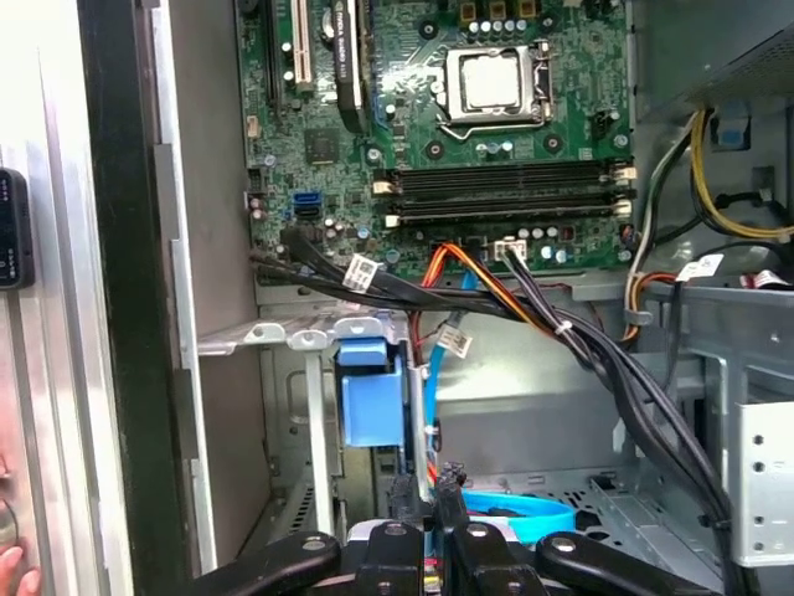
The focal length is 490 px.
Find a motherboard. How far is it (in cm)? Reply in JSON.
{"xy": [412, 127], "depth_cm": 30.9}
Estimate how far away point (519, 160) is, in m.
0.310
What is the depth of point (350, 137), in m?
0.309
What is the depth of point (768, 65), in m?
0.233
